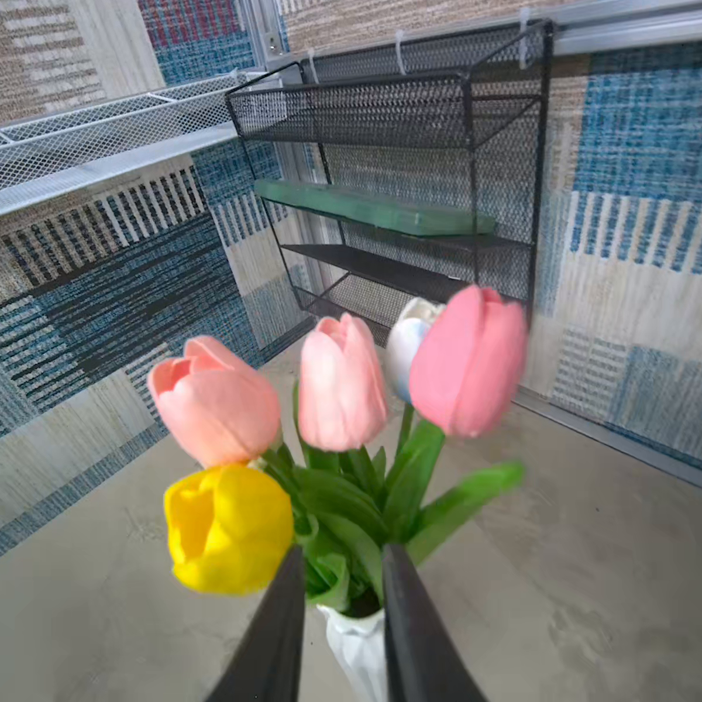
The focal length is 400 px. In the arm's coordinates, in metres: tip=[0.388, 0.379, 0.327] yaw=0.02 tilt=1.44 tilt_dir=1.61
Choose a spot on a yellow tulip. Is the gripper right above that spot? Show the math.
Yellow tulip: at (227, 527)
Where the gripper would land: below the picture
Gap right in the picture ~ -0.029 m
Gap up in the picture ~ 0.008 m
Picture right, in the arm's axes = (cos(yaw), sin(yaw)) = (cos(0.02), sin(0.02)) = (1.000, 0.020)
Picture up, in the arm's axes = (-sin(yaw), cos(yaw)) = (-0.020, 1.000)
Move = gap right * picture right + gap up * picture up = -0.029 * (1.000, 0.020) + 0.008 * (-0.020, 1.000) = (-0.029, 0.007) m
New position = tip + move = (0.388, 0.379) + (-0.029, 0.007) = (0.359, 0.386) m
Length of the move = sqrt((-0.029)**2 + 0.007**2) = 0.030 m
Lined up (within 0.02 m)? 0.030 >= 0.02, so no
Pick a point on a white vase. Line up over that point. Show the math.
White vase: at (358, 644)
Where the gripper would land: below the picture
Gap right in the picture ~ -0.019 m
Gap up in the picture ~ 0.044 m
Picture right, in the arm's axes = (cos(yaw), sin(yaw)) = (cos(0.02), sin(0.02)) = (1.000, 0.020)
Picture up, in the arm's axes = (-sin(yaw), cos(yaw)) = (-0.020, 1.000)
Move = gap right * picture right + gap up * picture up = -0.019 * (1.000, 0.020) + 0.044 * (-0.020, 1.000) = (-0.020, 0.044) m
New position = tip + move = (0.388, 0.379) + (-0.020, 0.044) = (0.368, 0.423) m
Length of the move = sqrt((-0.020)**2 + 0.044**2) = 0.048 m
Lined up before the move (within 0.02 m)? 0.048 >= 0.02, so no
